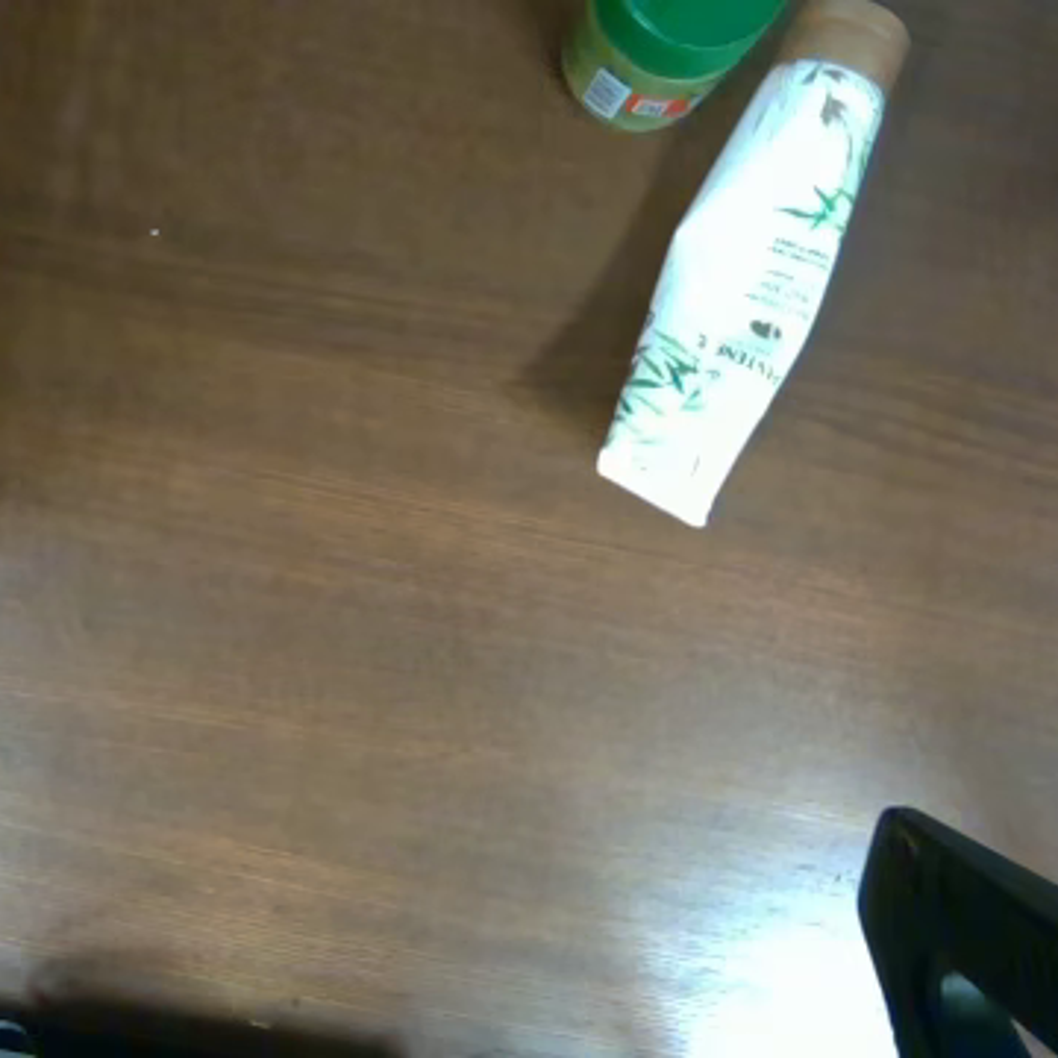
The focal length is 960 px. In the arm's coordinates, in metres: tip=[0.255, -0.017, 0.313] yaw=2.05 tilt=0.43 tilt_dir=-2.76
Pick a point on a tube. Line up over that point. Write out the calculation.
Tube: pixel (771, 210)
Spot straight below the gripper: (366, 589)
Offset right in the picture ≈ 0.161 m
Offset up in the picture ≈ 0.158 m
Picture right, in the arm's axes = (cos(yaw), sin(yaw)) = (cos(2.05), sin(2.05)) = (-0.461, 0.887)
Picture up, in the arm's axes = (-sin(yaw), cos(yaw)) = (-0.887, -0.461)
Move = offset right × picture right + offset up × picture up = 0.161 × (-0.461, 0.887) + 0.158 × (-0.887, -0.461) = (-0.214, 0.070) m
New position = tip + move = (0.255, -0.017) + (-0.214, 0.070) = (0.041, 0.053) m
Distance to move = √((-0.214)² + 0.070²) = 0.225 m
Lined up to begin with (within 0.02 m)? 0.225 ≥ 0.02, so no
